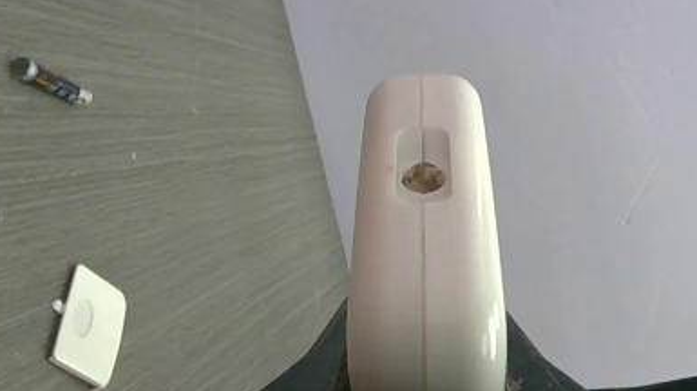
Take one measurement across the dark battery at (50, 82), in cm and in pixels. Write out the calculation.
True span ≈ 4.0 cm
Edge pixels: (10, 62), (90, 102)
Span in pixels = √((90 − 10)² + (102 − 62)²) = 89 px
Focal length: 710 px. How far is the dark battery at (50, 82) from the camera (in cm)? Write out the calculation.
Depth = focal length × true span / span in pixels = 710 × 4.0 / 89 = 31.9 cm
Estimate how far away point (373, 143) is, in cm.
9.2
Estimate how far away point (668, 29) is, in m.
0.748
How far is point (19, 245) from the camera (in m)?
0.285
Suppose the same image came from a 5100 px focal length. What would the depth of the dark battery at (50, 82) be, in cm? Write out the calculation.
Depth = focal length × true span / span in pixels = 5100 × 4.0 / 89 = 229.2 cm
